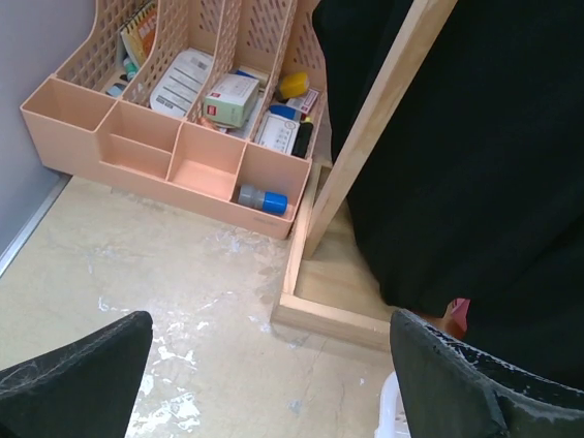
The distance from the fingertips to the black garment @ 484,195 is 0.209 meters.
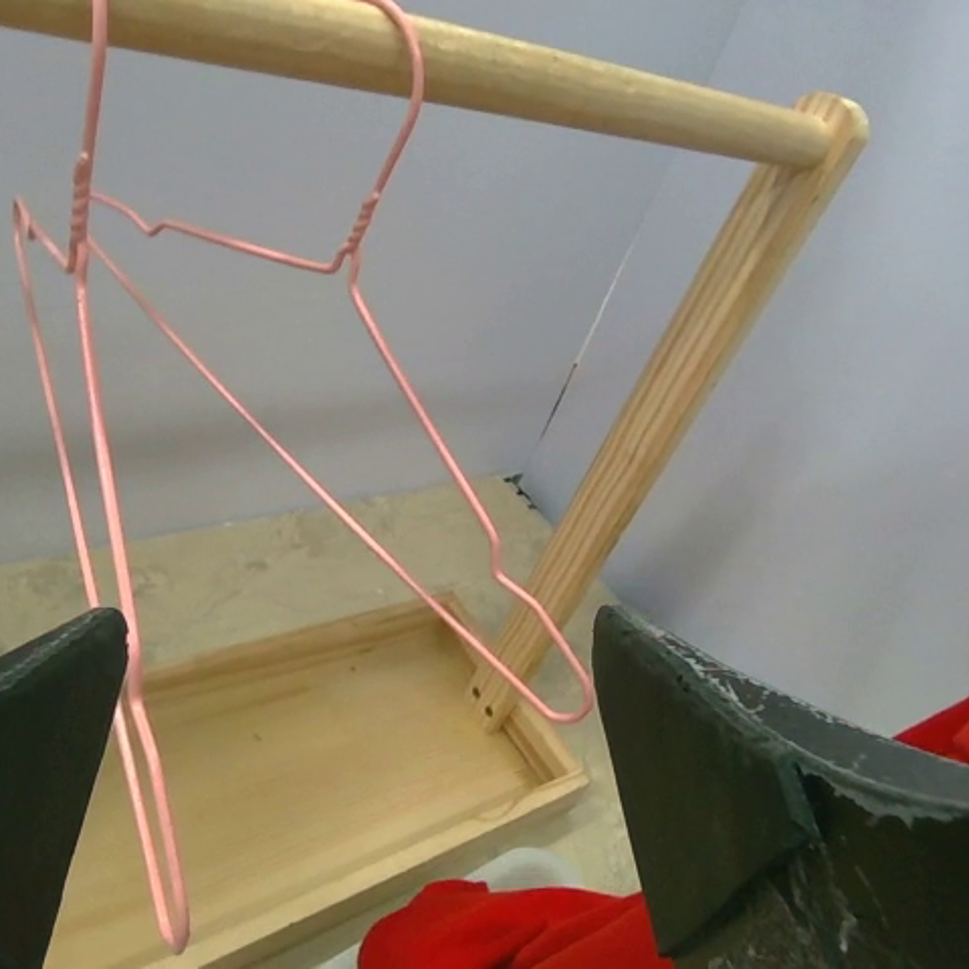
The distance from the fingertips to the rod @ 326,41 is 0.208 meters.
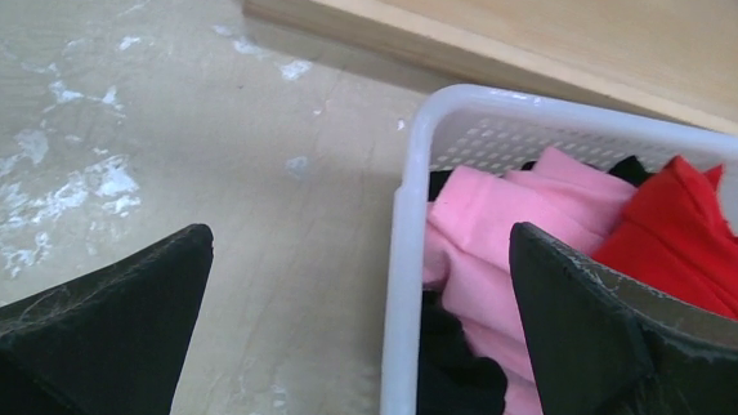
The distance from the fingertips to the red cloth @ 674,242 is 0.159 meters.
